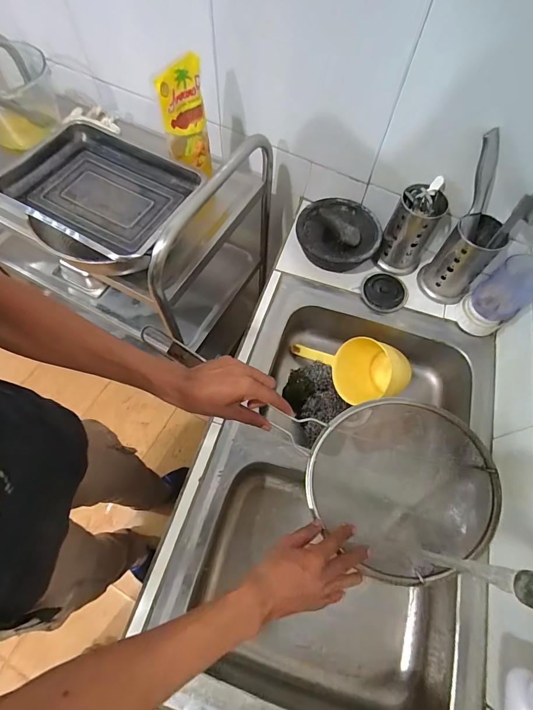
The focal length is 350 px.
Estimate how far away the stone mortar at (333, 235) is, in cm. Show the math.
Edges: (295, 233), (382, 233)
Real span ≈ 20.4 cm
Apparent span = 382 − 295 = 87 px
Depth = focal length × real span ÷ apparent span = 350 × 20.4 ÷ 87 = 82.1 cm
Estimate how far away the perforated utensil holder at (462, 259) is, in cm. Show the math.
Edges: (495, 218), (429, 298)
Real span ≈ 22.1 cm
Apparent span = √((495 − 429)² + (298 − 218)²) = 104 px
Depth = focal length × real span ÷ apparent span = 350 × 22.1 ÷ 104 = 74.4 cm
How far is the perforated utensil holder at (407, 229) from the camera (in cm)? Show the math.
Edges: (428, 186), (387, 272)
Real span ≈ 20.9 cm
Apparent span = √((428 − 387)² + (272 − 186)²) = 95 px
Depth = focal length × real span ÷ apparent span = 350 × 20.9 ÷ 95 = 77.0 cm
